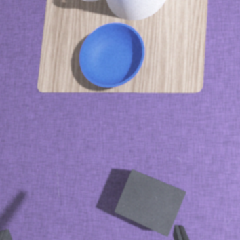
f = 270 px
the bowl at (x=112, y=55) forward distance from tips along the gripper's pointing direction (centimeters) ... 30.6
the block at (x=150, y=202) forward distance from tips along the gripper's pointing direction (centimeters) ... 13.9
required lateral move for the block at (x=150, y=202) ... right
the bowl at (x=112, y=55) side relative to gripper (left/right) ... right
